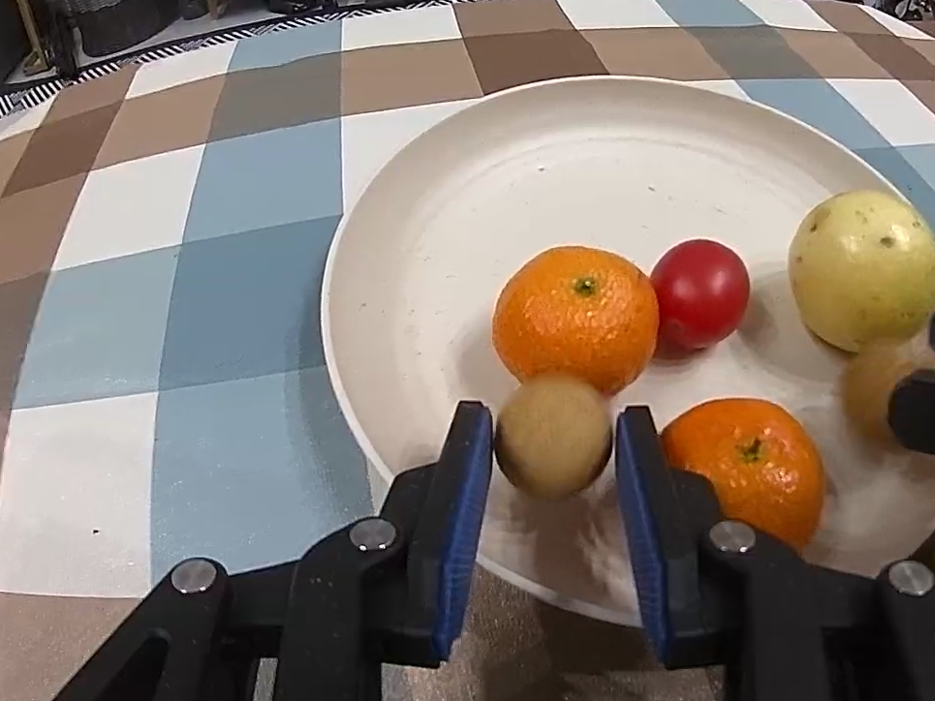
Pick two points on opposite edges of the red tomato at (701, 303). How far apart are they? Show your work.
Actual span ≈ 3.1 cm
Endpoints: (697, 239), (705, 349)
Span in pixels = √((705 − 697)² + (349 − 239)²) = 110 px
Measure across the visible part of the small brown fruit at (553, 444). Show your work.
Actual span ≈ 2.5 cm
Endpoints: (551, 499), (556, 376)
Span in pixels = √((556 − 551)² + (499 − 376)²) = 123 px
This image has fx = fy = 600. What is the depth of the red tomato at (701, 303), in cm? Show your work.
Distance = focal length × actual span / span in pixels = 600 × 3.1 / 110 = 16.9 cm
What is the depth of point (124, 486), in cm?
12.9
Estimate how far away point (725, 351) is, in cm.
17.2
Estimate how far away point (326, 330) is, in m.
0.138
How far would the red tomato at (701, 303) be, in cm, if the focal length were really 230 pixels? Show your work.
Distance = focal length × actual span / span in pixels = 230 × 3.1 / 110 = 6.5 cm
